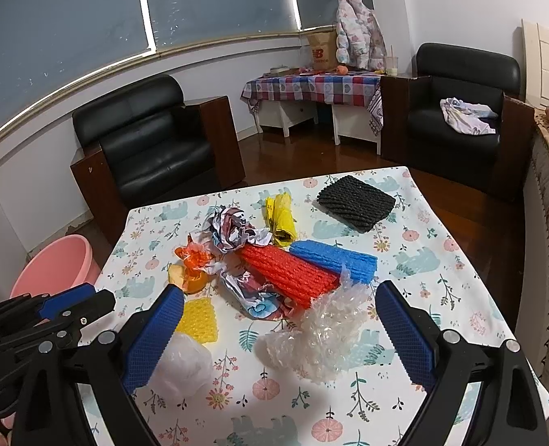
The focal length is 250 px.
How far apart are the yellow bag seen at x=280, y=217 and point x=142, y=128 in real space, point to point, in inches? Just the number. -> 59.0
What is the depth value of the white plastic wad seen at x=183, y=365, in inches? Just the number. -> 6.3
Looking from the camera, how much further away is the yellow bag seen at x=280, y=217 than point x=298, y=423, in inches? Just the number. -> 6.8
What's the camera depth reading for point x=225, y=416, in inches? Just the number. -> 6.2
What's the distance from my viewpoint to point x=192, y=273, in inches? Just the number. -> 10.7
